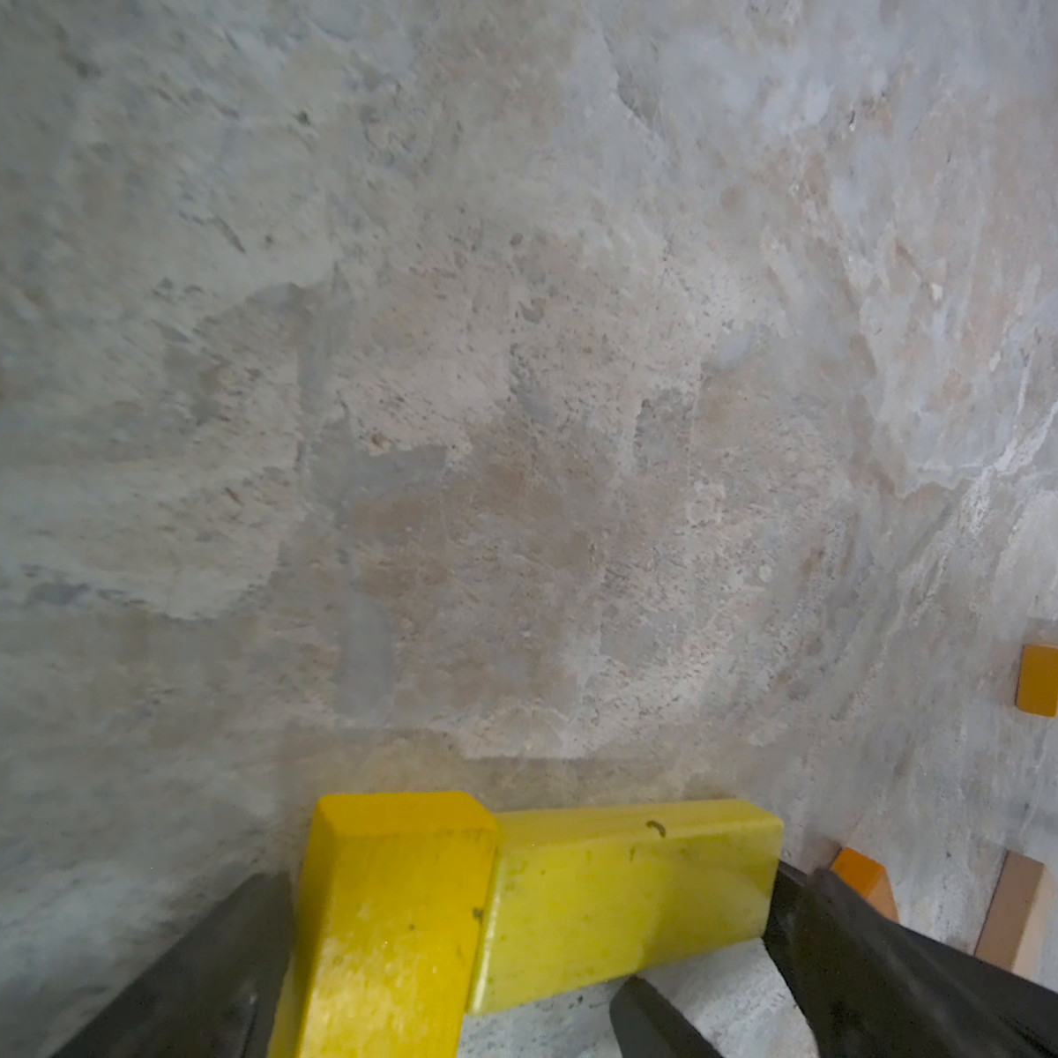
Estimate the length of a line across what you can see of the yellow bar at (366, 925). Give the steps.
Real size ≈ 3.0 cm
Opposite edges: (297, 912), (477, 946)
Size in the image = sqrt((477 - 297)^2 + (946 - 912)^2) = 183 px
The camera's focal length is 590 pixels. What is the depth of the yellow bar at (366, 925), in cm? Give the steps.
Distance = focal length * real size / size in the image = 590 * 3.0 / 183 = 9.7 cm
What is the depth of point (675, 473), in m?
0.135
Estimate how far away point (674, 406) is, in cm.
13.4
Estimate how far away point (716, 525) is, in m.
0.145
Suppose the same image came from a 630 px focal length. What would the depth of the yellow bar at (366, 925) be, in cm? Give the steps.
Distance = focal length * real size / size in the image = 630 * 3.0 / 183 = 10.3 cm
